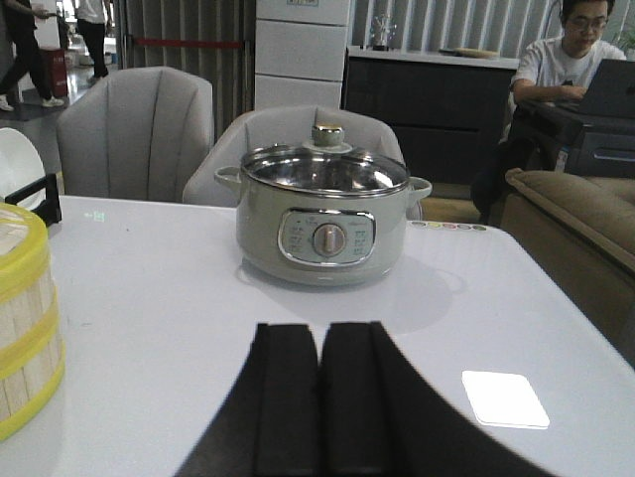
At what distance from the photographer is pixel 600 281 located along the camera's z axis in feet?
4.006

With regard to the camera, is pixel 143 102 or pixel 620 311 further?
pixel 143 102

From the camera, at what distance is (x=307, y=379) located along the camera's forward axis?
95mm

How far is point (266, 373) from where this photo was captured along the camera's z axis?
9.5 centimetres

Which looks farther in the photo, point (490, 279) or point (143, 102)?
point (143, 102)

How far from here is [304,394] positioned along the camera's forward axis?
9.0 cm

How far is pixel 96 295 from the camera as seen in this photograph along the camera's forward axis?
60.3cm

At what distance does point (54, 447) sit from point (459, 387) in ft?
1.199

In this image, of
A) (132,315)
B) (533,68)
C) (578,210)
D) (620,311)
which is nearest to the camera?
(132,315)

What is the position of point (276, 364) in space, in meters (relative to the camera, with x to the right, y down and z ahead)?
(-0.008, 0.027, 0.098)

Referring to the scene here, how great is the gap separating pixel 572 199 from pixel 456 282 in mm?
883

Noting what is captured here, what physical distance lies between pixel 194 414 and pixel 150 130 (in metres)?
1.282

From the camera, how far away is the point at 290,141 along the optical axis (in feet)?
3.497

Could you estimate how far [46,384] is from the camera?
1.414ft

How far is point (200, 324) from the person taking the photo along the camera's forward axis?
562 mm

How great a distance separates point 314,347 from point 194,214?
2.611 ft

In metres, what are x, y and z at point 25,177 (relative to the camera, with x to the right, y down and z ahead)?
(-0.433, -0.074, 0.738)

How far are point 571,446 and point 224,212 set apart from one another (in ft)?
2.108

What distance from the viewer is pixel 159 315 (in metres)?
0.573

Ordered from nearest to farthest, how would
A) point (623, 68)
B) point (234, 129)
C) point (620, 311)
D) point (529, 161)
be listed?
1. point (234, 129)
2. point (620, 311)
3. point (623, 68)
4. point (529, 161)

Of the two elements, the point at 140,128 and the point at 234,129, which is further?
the point at 140,128

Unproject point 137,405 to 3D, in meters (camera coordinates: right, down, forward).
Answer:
(-0.158, 0.159, 0.439)

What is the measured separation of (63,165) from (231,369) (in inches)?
49.93
